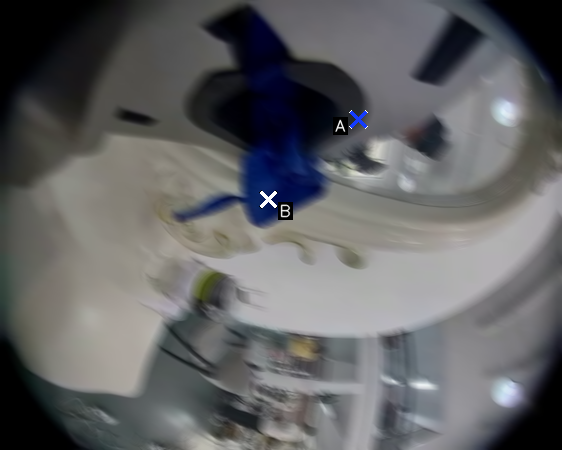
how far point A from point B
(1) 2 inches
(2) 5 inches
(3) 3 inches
(3) 3 inches
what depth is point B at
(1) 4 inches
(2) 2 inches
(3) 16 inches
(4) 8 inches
(1) 4 inches
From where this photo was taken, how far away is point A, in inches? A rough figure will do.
2 inches
